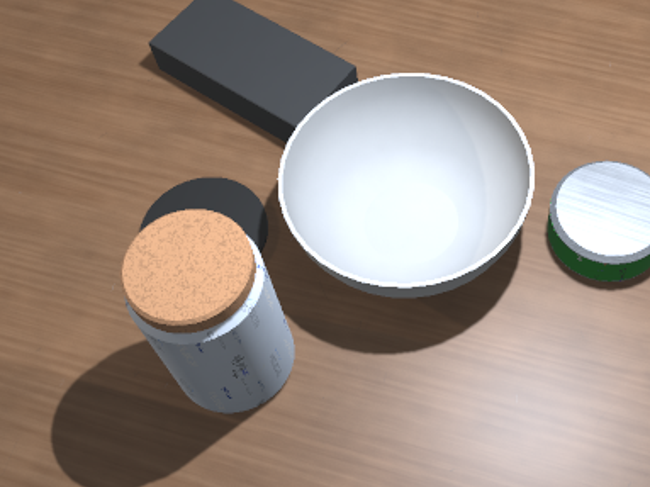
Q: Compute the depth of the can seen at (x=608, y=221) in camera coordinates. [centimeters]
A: 64.9
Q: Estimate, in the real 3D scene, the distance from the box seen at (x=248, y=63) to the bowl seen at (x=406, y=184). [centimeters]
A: 15.7
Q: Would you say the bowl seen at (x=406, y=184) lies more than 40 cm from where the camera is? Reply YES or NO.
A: YES.
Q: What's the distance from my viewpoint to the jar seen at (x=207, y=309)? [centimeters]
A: 53.8
